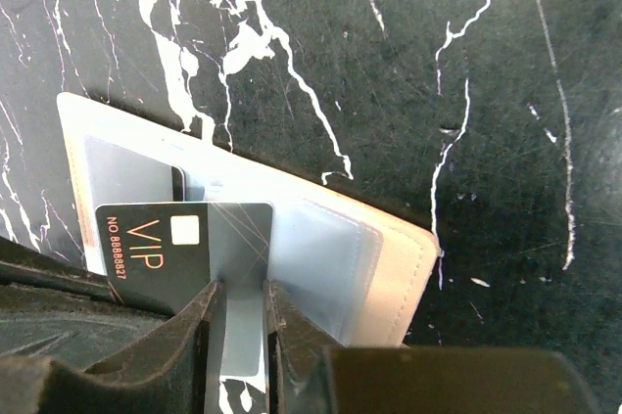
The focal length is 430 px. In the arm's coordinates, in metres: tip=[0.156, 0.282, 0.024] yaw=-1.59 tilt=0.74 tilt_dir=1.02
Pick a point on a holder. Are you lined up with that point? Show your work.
Holder: pixel (402, 284)
Going straight down, the gripper lands at: (246, 285)
Gap right in the picture ≈ 0.051 m
Gap up in the picture ≈ 0.020 m
Picture right, in the arm's axes = (cos(yaw), sin(yaw)) = (cos(-1.59), sin(-1.59)) = (-0.019, -1.000)
Picture up, in the arm's axes = (-sin(yaw), cos(yaw)) = (1.000, -0.019)
Move = gap right * picture right + gap up * picture up = 0.051 * (-0.019, -1.000) + 0.020 * (1.000, -0.019) = (0.019, -0.051) m
Target = tip + move = (0.156, 0.282) + (0.019, -0.051) = (0.175, 0.231) m
Length of the move = sqrt(0.019^2 + (-0.051)^2) = 0.054 m
Lined up (within 0.02 m)? 0.054 >= 0.02, so no
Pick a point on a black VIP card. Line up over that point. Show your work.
Black VIP card: pixel (162, 251)
Going straight down, the gripper lands at: (246, 285)
Gap right in the picture ≈ -0.023 m
Gap up in the picture ≈ 0.015 m
Picture right, in the arm's axes = (cos(yaw), sin(yaw)) = (cos(-1.59), sin(-1.59)) = (-0.019, -1.000)
Picture up, in the arm's axes = (-sin(yaw), cos(yaw)) = (1.000, -0.019)
Move = gap right * picture right + gap up * picture up = -0.023 * (-0.019, -1.000) + 0.015 * (1.000, -0.019) = (0.015, 0.023) m
Target = tip + move = (0.156, 0.282) + (0.015, 0.023) = (0.171, 0.305) m
Length of the move = sqrt(0.015^2 + 0.023^2) = 0.027 m
Already lined up (within 0.02 m)? 0.027 >= 0.02, so no
